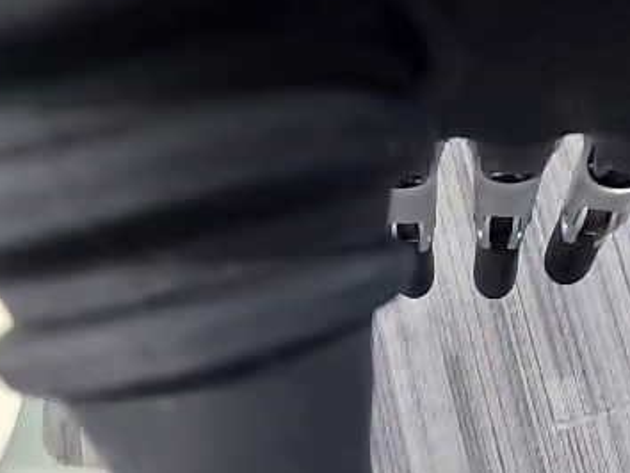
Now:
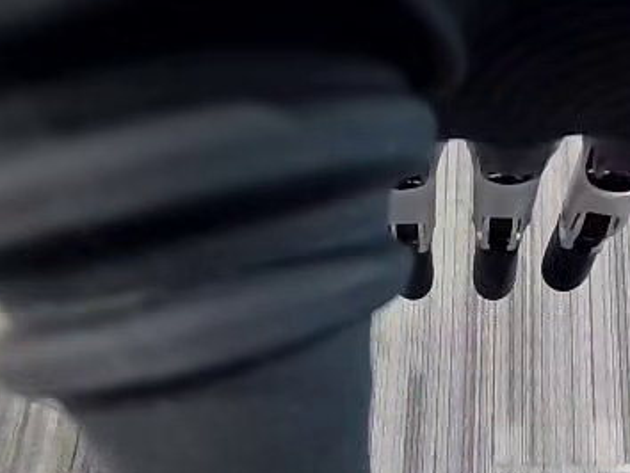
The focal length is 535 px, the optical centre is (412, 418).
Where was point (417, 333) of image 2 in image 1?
[441, 315]
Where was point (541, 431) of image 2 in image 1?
[596, 375]
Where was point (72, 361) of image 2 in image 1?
on the gripper
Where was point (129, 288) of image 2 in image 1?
on the gripper
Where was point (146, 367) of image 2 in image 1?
on the gripper
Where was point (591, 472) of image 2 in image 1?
out of view
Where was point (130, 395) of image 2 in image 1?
on the gripper
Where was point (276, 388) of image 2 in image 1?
on the gripper
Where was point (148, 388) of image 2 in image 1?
on the gripper
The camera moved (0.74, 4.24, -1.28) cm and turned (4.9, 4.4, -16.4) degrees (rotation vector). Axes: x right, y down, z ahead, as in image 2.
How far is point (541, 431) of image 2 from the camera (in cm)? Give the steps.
In image 1: (596, 375)
Lens distortion: small
With the camera's turn undone = (596, 375) rotated by (-4.9, -4.4, 16.4) degrees = (550, 467)
Parallax in y = 467 - 431 = 36 px
Pixels from centre = 467 - 418 = 49 px
Depth = (focal length × move down - pixels from centre × move ahead) / parallax = (535 × 4.24 - 49 × (-1.28)) / 36 = (2268.4 - (-62.72)) / 36 = 2331.12 / 36 = 64.8 cm
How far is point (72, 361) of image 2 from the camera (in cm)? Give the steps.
In image 1: it moves with the camera, so can't triangulate
Estimated depth ≈ 4.2 cm
